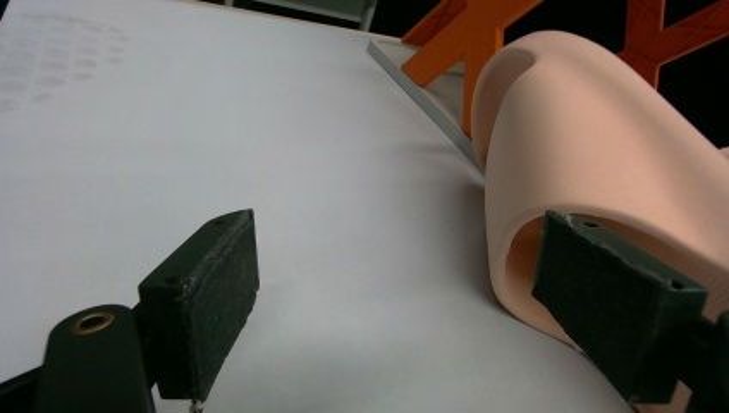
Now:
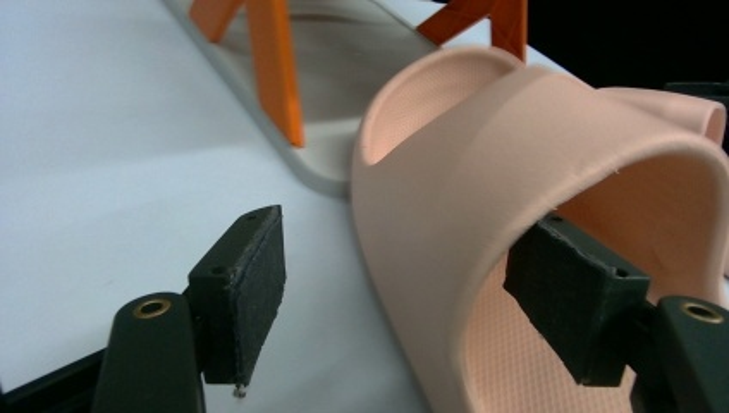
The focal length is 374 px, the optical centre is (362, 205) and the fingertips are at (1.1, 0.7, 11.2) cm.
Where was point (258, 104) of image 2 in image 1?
[461, 131]
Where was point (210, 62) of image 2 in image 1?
[416, 101]
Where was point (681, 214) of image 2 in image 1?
out of view
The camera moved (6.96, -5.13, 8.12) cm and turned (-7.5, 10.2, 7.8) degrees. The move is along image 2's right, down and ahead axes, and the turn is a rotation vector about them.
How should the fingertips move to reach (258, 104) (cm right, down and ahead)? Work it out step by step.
Match in image 1: (461, 131)
Lens distortion: small
With the camera's turn undone = (461, 131) rotated by (7.5, -10.2, -7.8) degrees = (380, 73)
Disparity in x = 380 − 258 = 122 px
Pixels from centre = 380 − 362 = 18 px
Depth = (focal length × move right − pixels from centre × move ahead) ÷ disparity = (374 × 6.96 − 18 × 8.12) ÷ 122 = (2603.04 − 146.16) ÷ 122 = 2456.88 ÷ 122 = 20.1 cm
Right of the camera = (x − centre x) × depth ÷ focal length = (258 − 362) × 20.1 ÷ 374 = -5.6 cm
Down from the camera = (y − centre y) × depth ÷ focal length = (104 − 205) × 20.1 ÷ 374 = -5.4 cm
From the fingertips = (right, down, depth) − fingertips = (-5.6, -5.4, 20.1) − (1.1, 0.7, 11.2) = (-6.7, -6.1, 8.9) cm
Between the fingers? no
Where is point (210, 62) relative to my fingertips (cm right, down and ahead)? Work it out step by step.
Match in image 1: (416, 101)
Lens distortion: small
With the camera's turn undone = (416, 101) rotated by (7.5, -10.2, -7.8) degrees = (332, 45)
Disparity in x = 332 − 210 = 122 px
Pixels from centre = 332 − 362 = -30 px
Depth = (focal length × move right − pixels from centre × move ahead) ÷ disparity = (374 × 6.96 − (-30) × 8.12) ÷ 122 = (2603.04 − (-243.6)) ÷ 122 = 2846.64 ÷ 122 = 23.3 cm
Right of the camera ≈ -9.6 cm
Down from the camera ≈ -9.0 cm
From the fingertips = (right, down, depth) − fingertips = (-9.6, -9.0, 23.3) − (1.1, 0.7, 11.2) = (-10.7, -9.7, 12.1) cm
Between the fingers? no
